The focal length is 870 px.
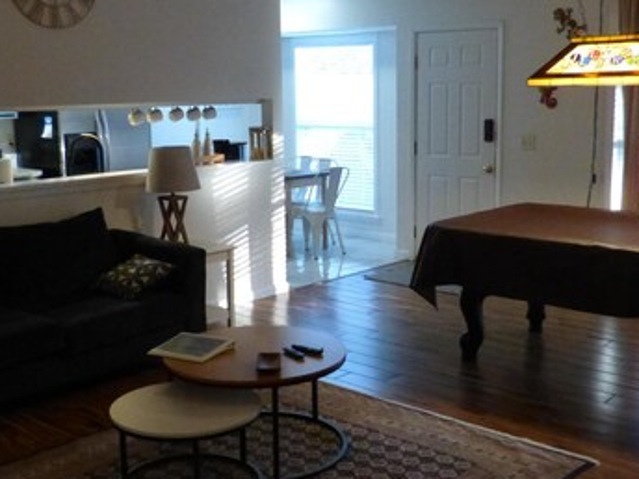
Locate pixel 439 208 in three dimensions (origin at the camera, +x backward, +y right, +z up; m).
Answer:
(-7.67, 1.06, 0.27)

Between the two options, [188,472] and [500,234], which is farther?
[500,234]

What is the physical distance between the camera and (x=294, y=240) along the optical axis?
879 centimetres

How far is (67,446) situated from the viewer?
381 cm

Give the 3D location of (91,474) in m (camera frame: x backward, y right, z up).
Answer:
(-3.53, -0.92, -0.95)

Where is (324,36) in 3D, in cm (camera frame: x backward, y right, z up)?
(-865, 5, 204)

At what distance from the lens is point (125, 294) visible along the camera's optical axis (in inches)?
185

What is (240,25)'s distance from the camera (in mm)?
6023

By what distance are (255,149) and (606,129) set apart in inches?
104

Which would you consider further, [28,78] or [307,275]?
[307,275]

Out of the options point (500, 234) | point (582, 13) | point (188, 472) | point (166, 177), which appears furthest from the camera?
point (582, 13)

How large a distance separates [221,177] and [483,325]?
6.82 ft

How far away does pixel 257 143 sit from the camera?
6.32m

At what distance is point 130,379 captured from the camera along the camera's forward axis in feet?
15.4

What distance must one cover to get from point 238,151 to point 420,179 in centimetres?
203

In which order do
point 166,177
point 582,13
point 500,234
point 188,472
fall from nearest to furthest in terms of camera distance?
point 188,472 → point 500,234 → point 166,177 → point 582,13

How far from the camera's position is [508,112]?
7086 millimetres

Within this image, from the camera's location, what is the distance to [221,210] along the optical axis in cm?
611

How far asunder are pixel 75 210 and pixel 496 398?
2.73 metres

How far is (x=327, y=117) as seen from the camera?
8.90 meters

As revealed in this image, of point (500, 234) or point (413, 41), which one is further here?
point (413, 41)

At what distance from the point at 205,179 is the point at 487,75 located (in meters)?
2.65

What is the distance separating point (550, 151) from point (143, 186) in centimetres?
323
